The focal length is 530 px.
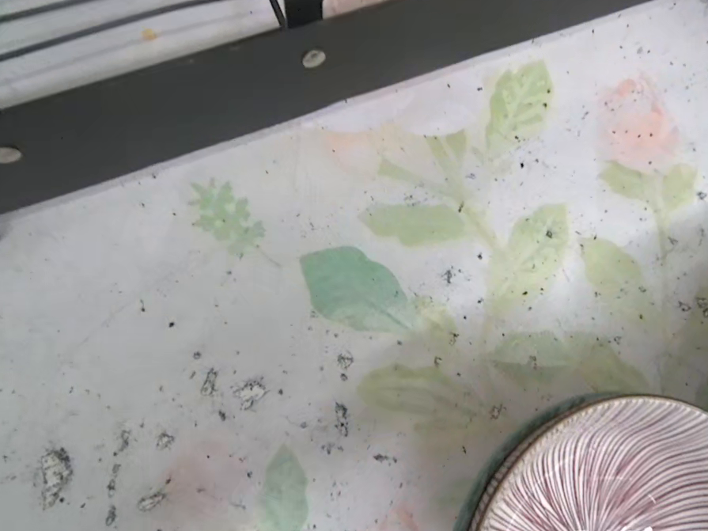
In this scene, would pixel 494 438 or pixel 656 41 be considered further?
pixel 656 41

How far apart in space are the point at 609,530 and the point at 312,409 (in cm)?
12.2

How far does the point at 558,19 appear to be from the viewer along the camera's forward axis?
0.223m

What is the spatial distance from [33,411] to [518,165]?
214 mm

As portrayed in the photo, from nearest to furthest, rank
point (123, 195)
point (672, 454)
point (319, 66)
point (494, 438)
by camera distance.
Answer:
point (672, 454), point (319, 66), point (494, 438), point (123, 195)

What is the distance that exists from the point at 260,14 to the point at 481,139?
4.43 inches

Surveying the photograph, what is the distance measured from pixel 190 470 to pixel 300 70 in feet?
0.470

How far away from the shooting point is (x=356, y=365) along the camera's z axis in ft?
0.735

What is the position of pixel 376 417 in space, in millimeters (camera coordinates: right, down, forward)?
(11, 58, 219)

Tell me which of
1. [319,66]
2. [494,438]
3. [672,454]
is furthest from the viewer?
[494,438]

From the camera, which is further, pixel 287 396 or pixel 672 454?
pixel 287 396

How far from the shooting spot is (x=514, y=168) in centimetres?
24.3

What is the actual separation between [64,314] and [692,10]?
0.330 metres

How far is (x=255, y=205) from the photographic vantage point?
0.238 meters

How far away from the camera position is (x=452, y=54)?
0.723ft

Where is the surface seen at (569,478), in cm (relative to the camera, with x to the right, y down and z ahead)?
(7.7, 7.1, 17.8)

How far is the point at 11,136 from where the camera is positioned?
0.178 meters

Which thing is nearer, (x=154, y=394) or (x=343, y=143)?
(x=154, y=394)

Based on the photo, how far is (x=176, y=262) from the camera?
0.233 m

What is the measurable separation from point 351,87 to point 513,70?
0.090 meters

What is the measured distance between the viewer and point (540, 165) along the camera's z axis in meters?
0.243

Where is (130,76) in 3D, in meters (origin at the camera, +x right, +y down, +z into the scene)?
(-0.062, -0.051, 0.171)

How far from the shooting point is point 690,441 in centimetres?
15.7
